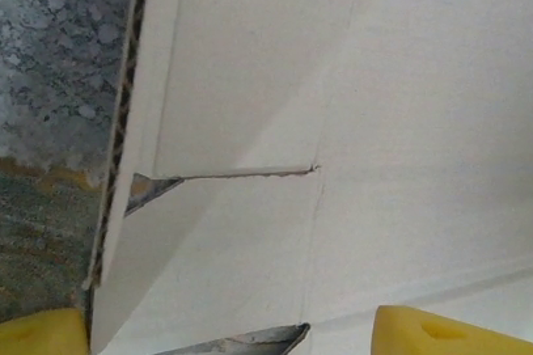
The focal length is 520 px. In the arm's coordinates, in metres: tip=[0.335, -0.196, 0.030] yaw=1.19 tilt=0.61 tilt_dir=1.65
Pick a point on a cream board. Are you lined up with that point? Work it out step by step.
Cream board: at (435, 67)
Going straight down, the gripper lands at: (186, 303)
Error right in the picture ~ 0.071 m
Error up in the picture ~ 0.046 m
Picture right, in the arm's axes = (cos(yaw), sin(yaw)) = (cos(1.19), sin(1.19)) = (0.372, 0.928)
Picture up, in the arm's axes = (-sin(yaw), cos(yaw)) = (-0.928, 0.372)
Move = error right * picture right + error up * picture up = 0.071 * (0.372, 0.928) + 0.046 * (-0.928, 0.372) = (-0.016, 0.083) m
New position = tip + move = (0.335, -0.196) + (-0.016, 0.083) = (0.319, -0.113) m
Length of the move = sqrt((-0.016)**2 + 0.083**2) = 0.085 m
Lined up (within 0.02 m)? 0.085 >= 0.02, so no
